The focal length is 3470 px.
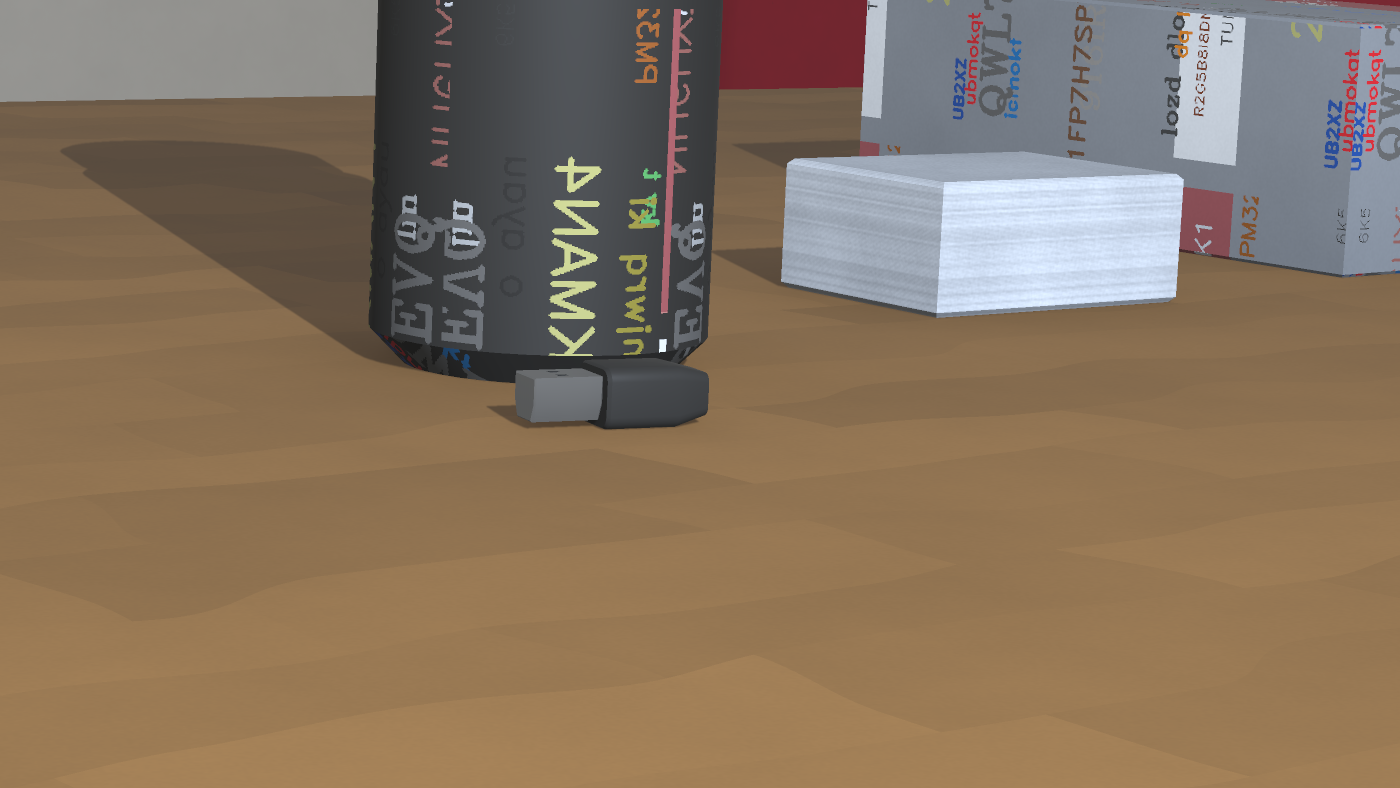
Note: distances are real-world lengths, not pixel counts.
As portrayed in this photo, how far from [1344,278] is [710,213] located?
240 millimetres

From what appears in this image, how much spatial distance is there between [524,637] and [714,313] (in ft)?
0.945

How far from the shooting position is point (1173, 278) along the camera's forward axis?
745 mm

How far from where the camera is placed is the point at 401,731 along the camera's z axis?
0.369 meters

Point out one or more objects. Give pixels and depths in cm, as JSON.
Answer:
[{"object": "plug", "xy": [614, 393], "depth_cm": 55.5}]

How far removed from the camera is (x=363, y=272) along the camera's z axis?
0.735 m

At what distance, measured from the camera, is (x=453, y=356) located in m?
0.597

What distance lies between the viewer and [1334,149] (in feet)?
2.629

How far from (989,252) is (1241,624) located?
27.8cm

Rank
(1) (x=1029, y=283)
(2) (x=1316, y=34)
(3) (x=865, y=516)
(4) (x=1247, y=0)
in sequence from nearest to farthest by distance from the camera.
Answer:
(3) (x=865, y=516) → (1) (x=1029, y=283) → (2) (x=1316, y=34) → (4) (x=1247, y=0)

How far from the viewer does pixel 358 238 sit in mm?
793

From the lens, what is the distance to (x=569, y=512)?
49.0 centimetres

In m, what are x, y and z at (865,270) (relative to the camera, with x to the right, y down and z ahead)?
(0.034, -0.026, 0.720)

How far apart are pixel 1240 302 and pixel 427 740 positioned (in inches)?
16.39

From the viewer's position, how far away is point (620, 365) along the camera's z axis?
1.833 feet

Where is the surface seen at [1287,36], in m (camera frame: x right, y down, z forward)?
(0.137, -0.083, 0.809)

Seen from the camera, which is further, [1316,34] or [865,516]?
[1316,34]

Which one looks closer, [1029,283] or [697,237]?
[697,237]
